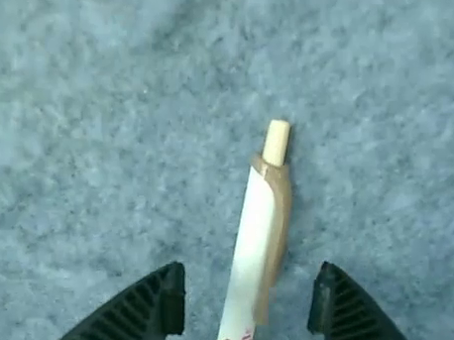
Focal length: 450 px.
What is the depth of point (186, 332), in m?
0.149
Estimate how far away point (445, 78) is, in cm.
11.3
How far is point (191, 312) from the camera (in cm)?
14.5
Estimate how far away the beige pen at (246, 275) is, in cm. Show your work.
Actual size ≈ 1.4 cm
Edges: (230, 272), (275, 281)
Apparent size = √((275 - 230)² + (281 - 272)²) = 46 px
Distance = focal length · actual size / apparent size = 450 · 1.4 / 46 = 13.7 cm
